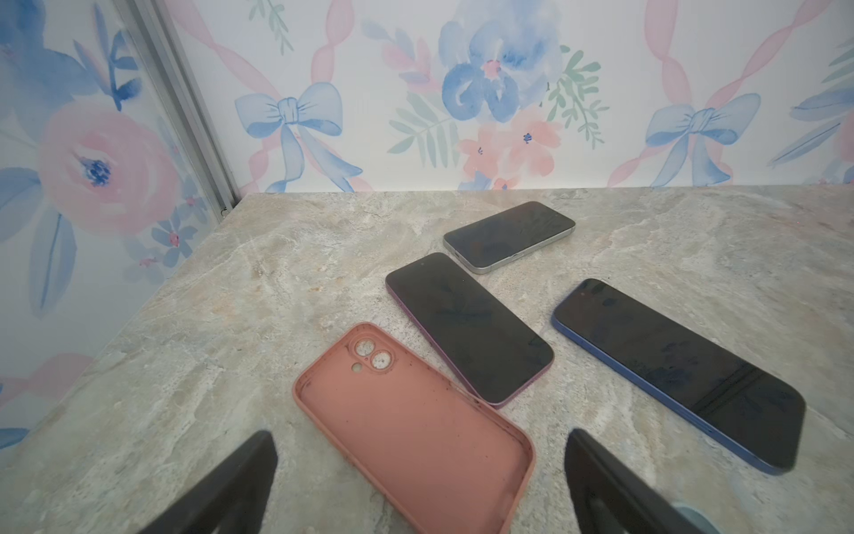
Query: Turning the camera which way, right or left, would fail to move the phone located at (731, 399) toward the centre of the frame?
Result: Left
Query: Relative to the phone, does the gripper go toward or away from it when sliding slightly left in the camera's view?
Result: Away from
